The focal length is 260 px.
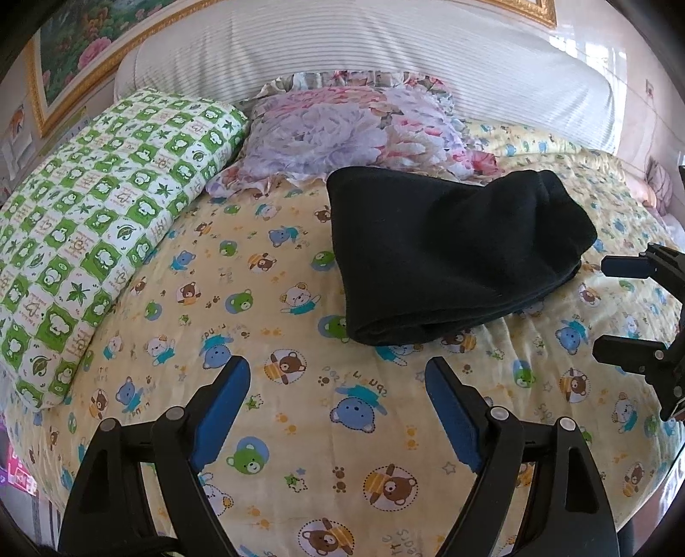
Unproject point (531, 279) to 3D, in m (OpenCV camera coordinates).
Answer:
(0.136, -0.005, 0.149)

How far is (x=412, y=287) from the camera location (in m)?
0.153

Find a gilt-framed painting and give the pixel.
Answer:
(77, 52)

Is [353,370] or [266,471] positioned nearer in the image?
[266,471]

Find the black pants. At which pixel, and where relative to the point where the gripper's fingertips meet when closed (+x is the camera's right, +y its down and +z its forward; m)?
(450, 253), offset (0.078, -0.058, 0.039)

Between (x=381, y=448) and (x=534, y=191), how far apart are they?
0.222 m

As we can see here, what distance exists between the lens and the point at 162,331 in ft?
0.688

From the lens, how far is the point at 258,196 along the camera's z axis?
0.347 meters

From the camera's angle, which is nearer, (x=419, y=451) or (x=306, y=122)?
(x=419, y=451)

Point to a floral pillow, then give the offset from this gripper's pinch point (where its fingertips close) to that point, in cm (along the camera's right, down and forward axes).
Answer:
[355,129], offset (2.9, -27.4, 21.9)

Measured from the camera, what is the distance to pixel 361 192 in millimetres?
206

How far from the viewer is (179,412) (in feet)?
0.221

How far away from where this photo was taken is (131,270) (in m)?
0.257

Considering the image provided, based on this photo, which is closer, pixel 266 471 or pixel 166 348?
pixel 266 471

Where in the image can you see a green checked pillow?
[99, 240]

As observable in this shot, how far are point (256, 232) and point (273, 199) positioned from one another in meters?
0.071

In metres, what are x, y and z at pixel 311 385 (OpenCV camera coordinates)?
(-0.017, 0.067, 0.171)

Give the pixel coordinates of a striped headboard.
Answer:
(343,47)

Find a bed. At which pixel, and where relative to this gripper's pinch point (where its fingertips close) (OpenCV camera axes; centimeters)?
(300,429), offset (-2.3, 5.5, 2.0)

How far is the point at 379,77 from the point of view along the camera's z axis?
397 mm

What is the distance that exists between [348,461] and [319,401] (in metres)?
0.045

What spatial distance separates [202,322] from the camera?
21.5 centimetres

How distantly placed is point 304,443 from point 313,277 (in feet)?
0.475
